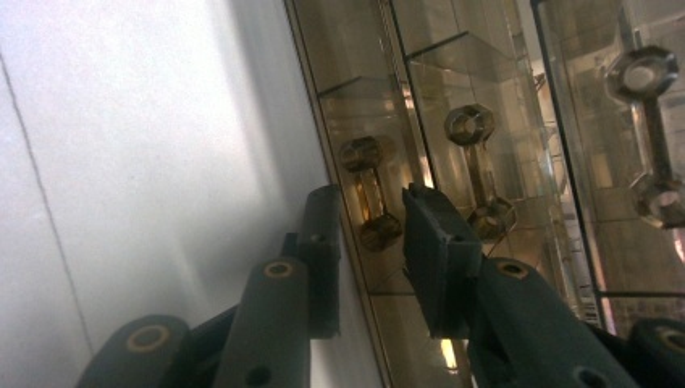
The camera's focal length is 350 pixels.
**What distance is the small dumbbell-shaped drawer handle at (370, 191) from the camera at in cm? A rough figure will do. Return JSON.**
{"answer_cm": 11}

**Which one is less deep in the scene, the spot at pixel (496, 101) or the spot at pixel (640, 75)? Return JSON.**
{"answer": "spot at pixel (640, 75)"}

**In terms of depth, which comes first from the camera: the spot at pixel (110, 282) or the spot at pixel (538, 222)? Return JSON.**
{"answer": "spot at pixel (110, 282)"}

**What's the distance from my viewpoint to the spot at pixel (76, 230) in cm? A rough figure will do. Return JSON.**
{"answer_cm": 6}

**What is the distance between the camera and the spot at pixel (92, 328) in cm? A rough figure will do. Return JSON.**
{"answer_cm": 6}

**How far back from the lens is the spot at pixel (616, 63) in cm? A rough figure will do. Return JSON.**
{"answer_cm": 7}

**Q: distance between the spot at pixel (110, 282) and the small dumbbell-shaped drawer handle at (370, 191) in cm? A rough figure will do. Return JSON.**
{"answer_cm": 7}

